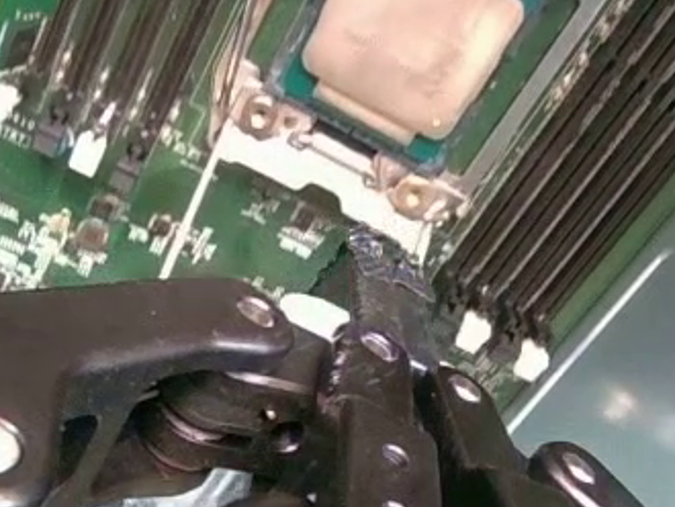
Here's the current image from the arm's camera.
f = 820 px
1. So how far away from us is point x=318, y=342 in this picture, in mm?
126
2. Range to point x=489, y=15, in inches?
7.8
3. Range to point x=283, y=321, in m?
0.115
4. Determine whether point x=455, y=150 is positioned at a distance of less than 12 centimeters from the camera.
No.
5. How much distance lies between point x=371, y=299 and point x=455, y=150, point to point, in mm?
87
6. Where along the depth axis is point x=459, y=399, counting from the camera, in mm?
123
